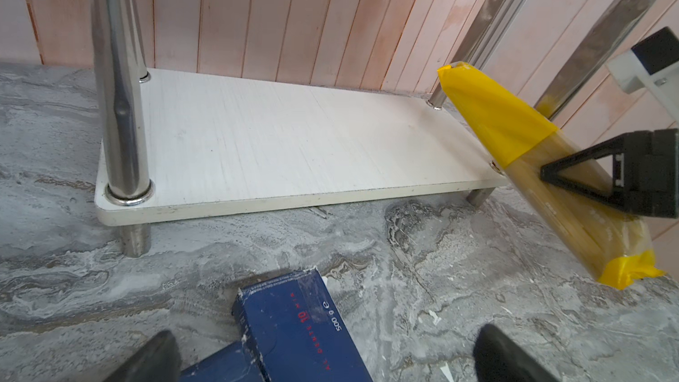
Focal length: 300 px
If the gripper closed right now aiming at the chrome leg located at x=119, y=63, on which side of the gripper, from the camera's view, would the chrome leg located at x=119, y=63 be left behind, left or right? left
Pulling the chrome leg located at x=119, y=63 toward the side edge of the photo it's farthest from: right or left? right
